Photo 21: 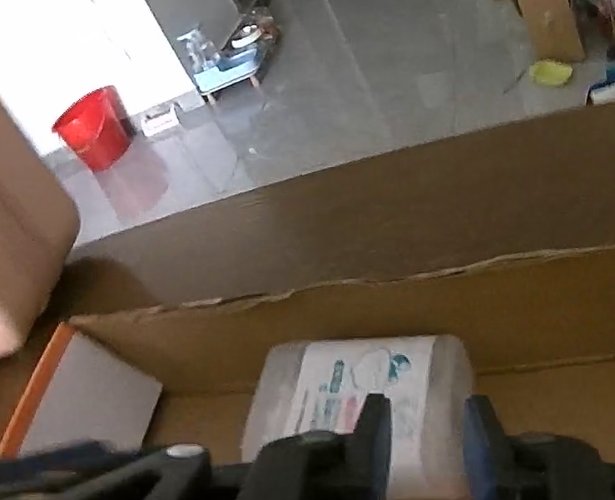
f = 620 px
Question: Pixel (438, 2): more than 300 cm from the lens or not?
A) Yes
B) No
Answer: B

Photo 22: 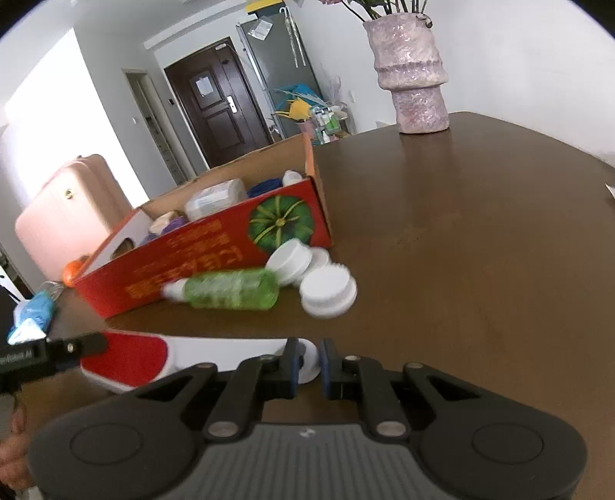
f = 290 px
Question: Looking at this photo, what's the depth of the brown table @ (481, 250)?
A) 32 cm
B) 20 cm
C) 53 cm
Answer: B

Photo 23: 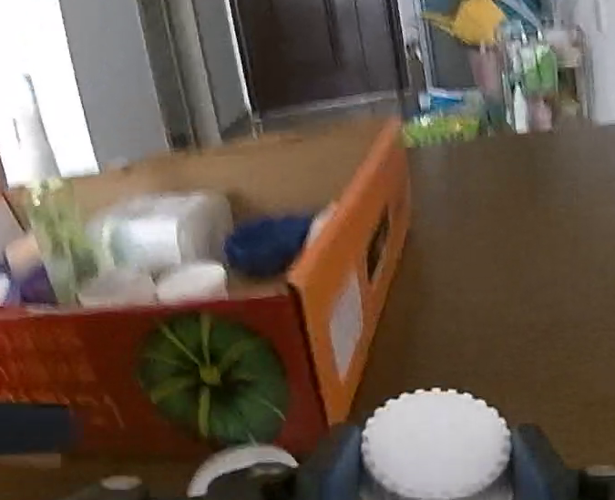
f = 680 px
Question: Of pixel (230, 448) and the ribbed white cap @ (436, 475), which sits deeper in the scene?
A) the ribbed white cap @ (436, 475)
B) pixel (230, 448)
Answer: B

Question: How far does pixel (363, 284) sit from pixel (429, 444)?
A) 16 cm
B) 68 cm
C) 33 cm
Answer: A

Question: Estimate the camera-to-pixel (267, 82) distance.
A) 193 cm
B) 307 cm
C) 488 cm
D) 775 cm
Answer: C

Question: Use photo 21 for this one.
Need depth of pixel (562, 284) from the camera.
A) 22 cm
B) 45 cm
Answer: A

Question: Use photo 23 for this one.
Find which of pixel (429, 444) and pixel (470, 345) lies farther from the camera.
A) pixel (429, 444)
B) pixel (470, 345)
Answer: B

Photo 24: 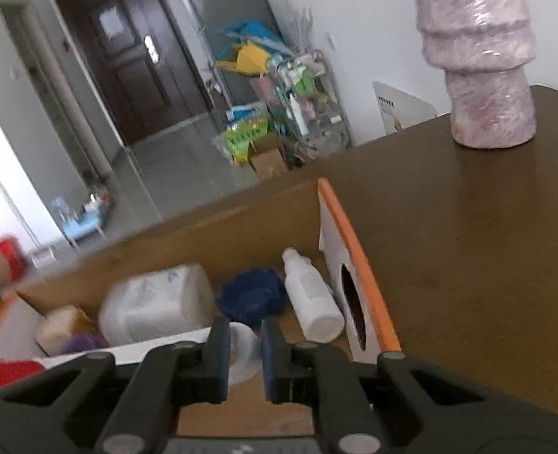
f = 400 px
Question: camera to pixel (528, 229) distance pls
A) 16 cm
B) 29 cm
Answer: B

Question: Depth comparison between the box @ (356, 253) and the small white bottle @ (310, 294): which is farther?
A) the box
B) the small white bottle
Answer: B

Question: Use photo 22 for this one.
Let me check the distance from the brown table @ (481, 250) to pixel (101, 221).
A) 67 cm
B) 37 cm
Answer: A

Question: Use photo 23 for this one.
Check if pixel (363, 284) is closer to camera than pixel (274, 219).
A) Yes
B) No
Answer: A

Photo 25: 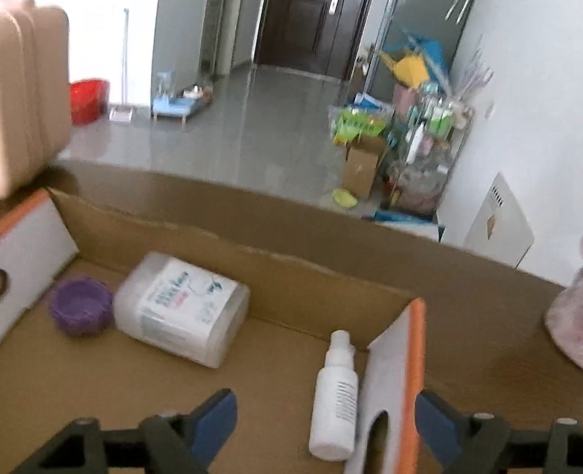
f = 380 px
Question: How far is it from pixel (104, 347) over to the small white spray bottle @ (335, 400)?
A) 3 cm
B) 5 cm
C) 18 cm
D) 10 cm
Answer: C

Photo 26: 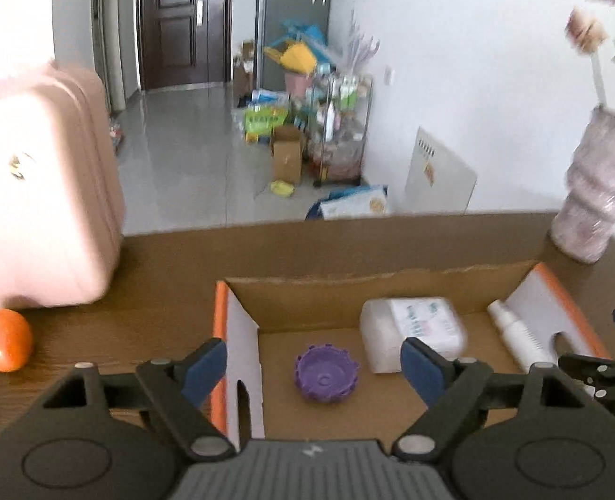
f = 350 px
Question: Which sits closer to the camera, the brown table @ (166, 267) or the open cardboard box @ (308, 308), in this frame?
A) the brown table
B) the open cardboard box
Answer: B

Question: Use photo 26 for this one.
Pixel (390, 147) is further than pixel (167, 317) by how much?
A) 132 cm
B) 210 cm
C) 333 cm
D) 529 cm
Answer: A

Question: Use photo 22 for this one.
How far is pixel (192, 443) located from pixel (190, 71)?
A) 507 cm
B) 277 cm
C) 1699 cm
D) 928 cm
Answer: A

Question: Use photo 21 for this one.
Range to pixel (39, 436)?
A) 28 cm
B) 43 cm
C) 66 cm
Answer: A

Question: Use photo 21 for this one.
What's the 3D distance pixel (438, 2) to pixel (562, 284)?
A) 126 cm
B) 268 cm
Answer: B

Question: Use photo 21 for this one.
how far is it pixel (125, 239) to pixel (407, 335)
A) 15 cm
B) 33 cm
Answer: B

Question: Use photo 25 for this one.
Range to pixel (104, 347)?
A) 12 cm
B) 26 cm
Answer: B

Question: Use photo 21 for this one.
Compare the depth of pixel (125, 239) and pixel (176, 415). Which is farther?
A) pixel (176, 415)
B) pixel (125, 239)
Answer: B

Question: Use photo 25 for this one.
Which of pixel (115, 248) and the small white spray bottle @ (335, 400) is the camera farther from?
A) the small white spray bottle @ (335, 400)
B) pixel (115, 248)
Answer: B

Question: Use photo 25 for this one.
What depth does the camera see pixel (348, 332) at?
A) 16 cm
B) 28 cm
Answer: B

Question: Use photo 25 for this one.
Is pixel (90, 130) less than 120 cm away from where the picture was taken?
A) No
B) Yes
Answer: A

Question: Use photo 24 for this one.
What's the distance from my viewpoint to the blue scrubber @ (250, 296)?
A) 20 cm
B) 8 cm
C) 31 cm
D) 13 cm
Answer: C

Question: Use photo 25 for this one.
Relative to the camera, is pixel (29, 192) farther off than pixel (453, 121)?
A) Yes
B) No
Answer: B

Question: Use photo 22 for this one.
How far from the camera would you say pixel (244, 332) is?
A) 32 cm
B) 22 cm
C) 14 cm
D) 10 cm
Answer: B

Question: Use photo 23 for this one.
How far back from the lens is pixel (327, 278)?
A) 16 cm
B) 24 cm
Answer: B

